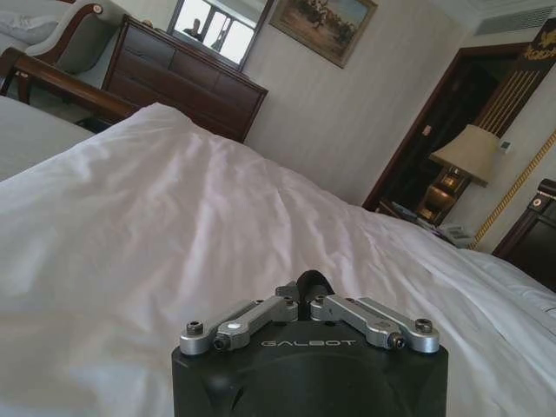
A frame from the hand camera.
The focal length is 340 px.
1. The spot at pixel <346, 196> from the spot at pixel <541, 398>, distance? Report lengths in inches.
123.6 inches
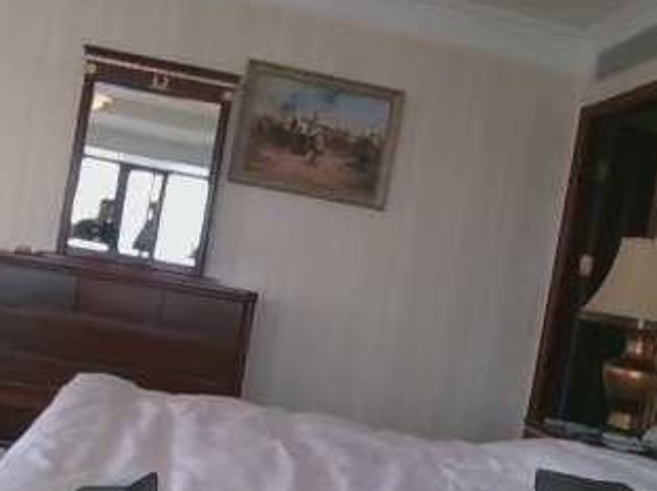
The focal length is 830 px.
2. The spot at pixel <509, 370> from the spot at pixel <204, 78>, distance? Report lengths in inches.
82.8 inches
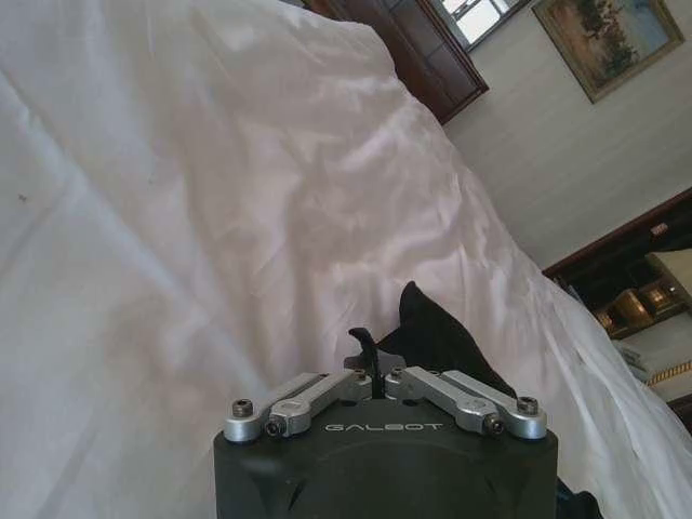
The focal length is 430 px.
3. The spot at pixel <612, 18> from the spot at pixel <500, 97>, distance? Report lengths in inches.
31.4 inches
